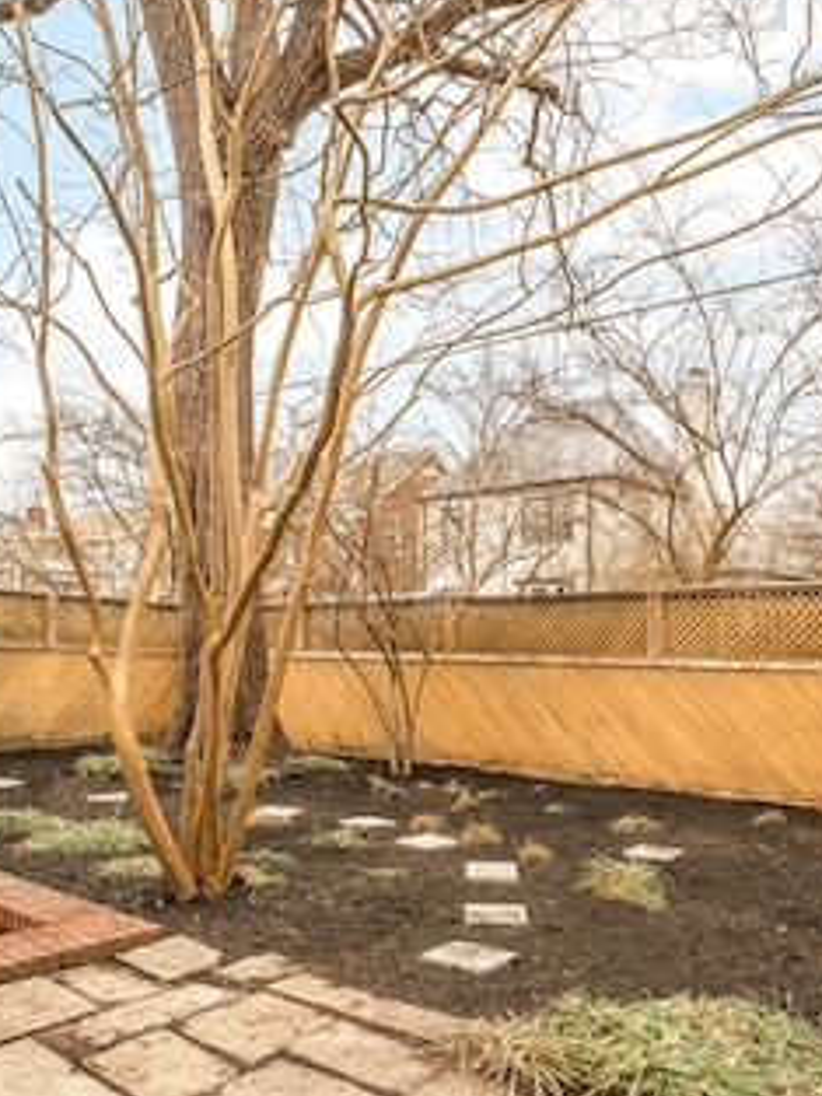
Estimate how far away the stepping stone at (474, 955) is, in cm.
299.0
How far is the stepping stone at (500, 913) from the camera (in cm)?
350.1
